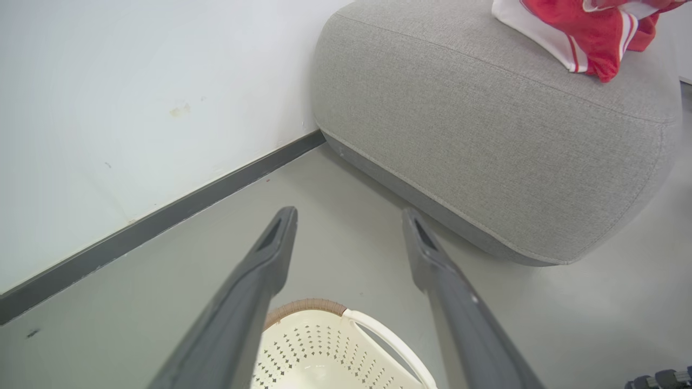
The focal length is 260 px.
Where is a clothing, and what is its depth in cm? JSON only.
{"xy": [589, 33], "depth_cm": 25.7}
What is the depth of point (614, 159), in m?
0.270
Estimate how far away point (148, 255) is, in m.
0.479
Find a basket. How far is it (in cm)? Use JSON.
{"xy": [302, 305], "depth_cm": 29.0}
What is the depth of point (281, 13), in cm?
45.4
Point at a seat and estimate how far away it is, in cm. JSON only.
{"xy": [459, 135], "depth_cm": 36.1}
